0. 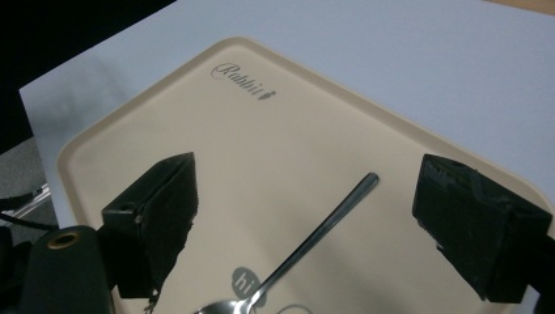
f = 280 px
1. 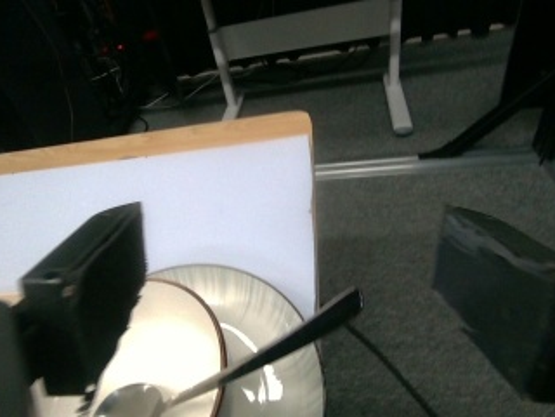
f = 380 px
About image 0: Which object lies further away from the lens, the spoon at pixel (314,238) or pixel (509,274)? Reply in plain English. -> The spoon at pixel (314,238), by depth.
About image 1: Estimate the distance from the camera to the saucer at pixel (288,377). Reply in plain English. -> Its depth is about 21.5 centimetres.
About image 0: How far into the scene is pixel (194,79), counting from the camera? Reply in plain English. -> It's about 35.3 centimetres away.
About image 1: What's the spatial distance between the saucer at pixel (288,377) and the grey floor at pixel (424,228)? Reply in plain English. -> They're about 99.8 centimetres apart.
